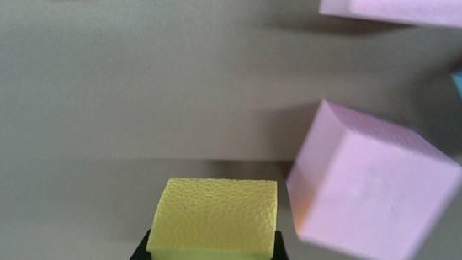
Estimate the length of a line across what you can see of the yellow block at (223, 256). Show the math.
Real size ≈ 5.0 cm
Endpoints: (151, 255), (270, 258)
Size in the image = sqrt((270 - 151)^2 + (258 - 255)^2) = 119 px
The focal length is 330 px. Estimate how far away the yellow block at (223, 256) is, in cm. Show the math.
Depth = focal length * real size / size in the image = 330 * 5.0 / 119 = 13.9 cm
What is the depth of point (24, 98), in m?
0.222
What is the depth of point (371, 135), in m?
0.153
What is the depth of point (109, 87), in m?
0.215
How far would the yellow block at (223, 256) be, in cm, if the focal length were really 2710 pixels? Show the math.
Depth = focal length * real size / size in the image = 2710 * 5.0 / 119 = 113.9 cm
